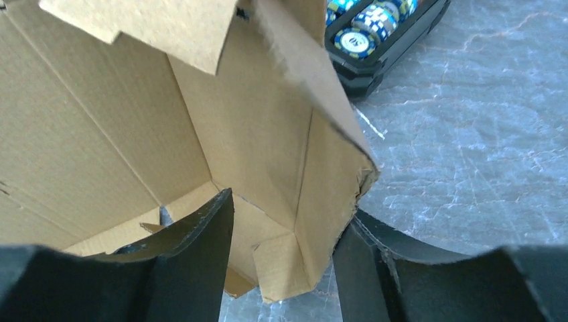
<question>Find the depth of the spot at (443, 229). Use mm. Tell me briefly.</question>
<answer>Roughly 247 mm from the viewpoint.</answer>
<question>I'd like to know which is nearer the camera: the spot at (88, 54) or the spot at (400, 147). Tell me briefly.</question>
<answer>The spot at (88, 54), I think.</answer>
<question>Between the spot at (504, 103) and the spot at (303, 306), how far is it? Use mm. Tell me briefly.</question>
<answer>roughly 300 mm</answer>
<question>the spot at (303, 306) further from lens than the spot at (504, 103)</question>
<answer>no</answer>
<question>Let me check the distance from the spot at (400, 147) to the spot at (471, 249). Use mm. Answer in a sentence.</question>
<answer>They're about 107 mm apart.</answer>
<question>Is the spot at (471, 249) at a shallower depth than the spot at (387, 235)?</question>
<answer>no</answer>
